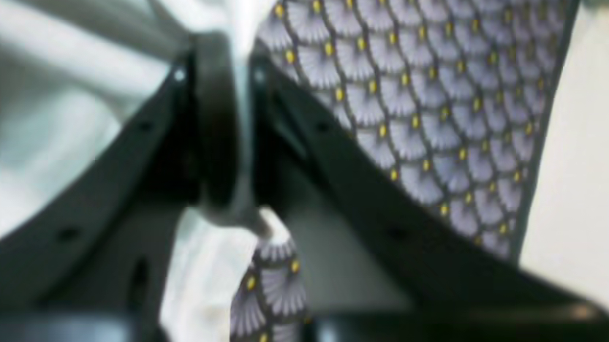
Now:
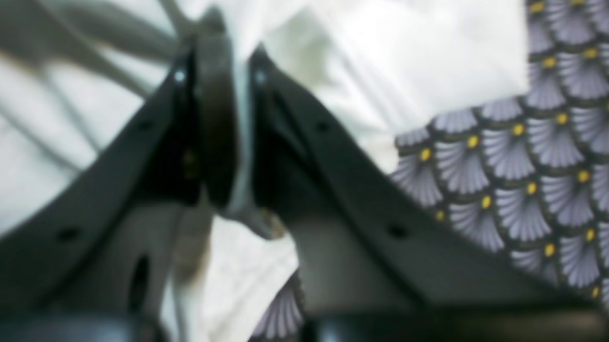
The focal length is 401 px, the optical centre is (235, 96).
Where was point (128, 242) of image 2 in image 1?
on the gripper
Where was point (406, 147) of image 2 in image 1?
[241, 336]
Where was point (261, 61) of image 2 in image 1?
on the gripper
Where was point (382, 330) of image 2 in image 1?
on the gripper
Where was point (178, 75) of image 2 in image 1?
on the gripper
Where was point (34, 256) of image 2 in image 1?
on the gripper
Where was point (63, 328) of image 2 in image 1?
on the gripper
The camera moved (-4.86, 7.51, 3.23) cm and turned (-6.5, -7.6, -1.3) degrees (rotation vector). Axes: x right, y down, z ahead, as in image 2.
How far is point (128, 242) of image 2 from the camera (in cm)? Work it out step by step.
Match in image 1: it moves with the camera, so can't triangulate
Estimated depth ≈ 6.6 cm
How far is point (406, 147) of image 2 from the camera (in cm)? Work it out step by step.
Match in image 1: (241, 336)
Lens distortion: small
Corrected for the turn = (241, 336) rotated by (6.5, 7.6, 1.3) degrees = (288, 280)
Parallax in y = 280 - 147 = 133 px
Pixels from centre = 280 - 96 = 184 px
Depth = (focal length · move down - pixels from centre · move ahead) / parallax = (401 · 7.51 - 184 · 3.23) / 133 = (3011.51 - 594.32) / 133 = 2417.19 / 133 = 18.2 cm
